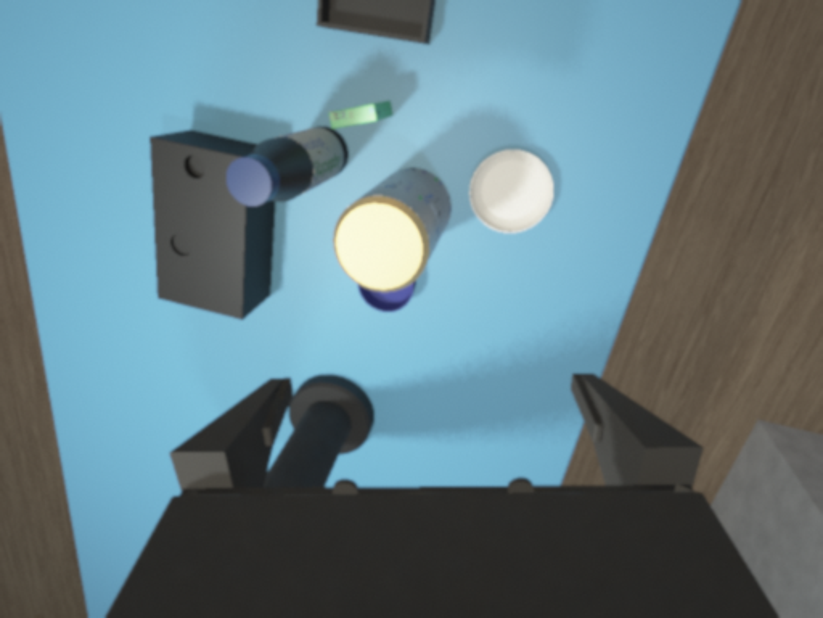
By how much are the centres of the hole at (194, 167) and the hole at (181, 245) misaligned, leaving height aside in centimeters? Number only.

7.1

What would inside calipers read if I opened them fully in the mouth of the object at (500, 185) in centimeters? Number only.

6.4

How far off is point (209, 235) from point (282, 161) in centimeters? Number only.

13.4

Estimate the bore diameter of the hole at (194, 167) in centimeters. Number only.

1.9

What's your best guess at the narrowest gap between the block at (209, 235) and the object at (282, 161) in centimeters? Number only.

2.0

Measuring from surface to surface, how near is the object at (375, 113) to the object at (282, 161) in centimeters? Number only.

1.4

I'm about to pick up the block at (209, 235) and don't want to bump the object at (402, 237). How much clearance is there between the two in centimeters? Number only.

9.3

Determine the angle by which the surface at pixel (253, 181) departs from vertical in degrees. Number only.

90

